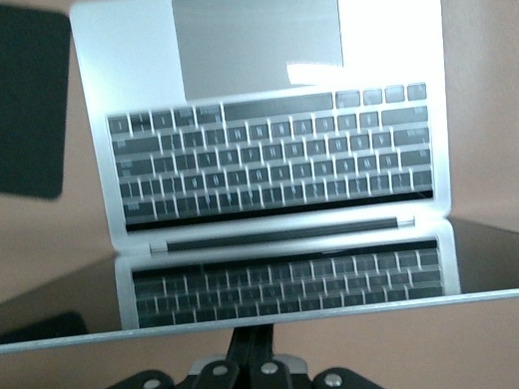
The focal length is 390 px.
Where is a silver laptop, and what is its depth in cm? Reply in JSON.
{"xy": [268, 122], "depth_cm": 32.9}
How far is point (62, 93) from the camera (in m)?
0.329
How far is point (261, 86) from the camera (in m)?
0.325
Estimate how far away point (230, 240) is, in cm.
34.5
